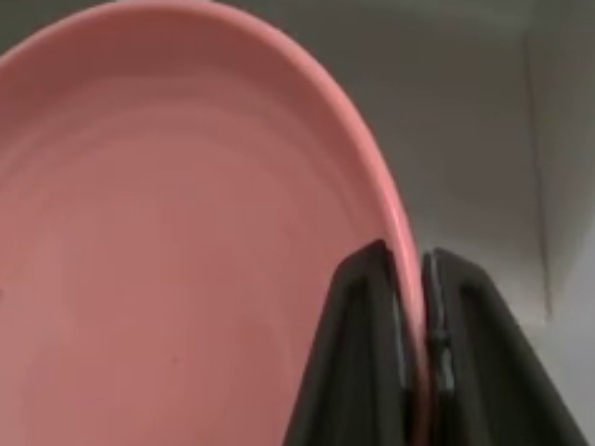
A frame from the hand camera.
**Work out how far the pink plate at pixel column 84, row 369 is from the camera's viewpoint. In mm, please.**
179 mm

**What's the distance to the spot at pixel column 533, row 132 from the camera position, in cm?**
70.0 cm

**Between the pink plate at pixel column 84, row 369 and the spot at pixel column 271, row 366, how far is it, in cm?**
4.9 cm

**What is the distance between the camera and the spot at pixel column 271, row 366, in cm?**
15.2 cm

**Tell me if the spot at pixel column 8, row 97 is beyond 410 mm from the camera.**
no

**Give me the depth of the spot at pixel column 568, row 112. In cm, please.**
58.1 cm

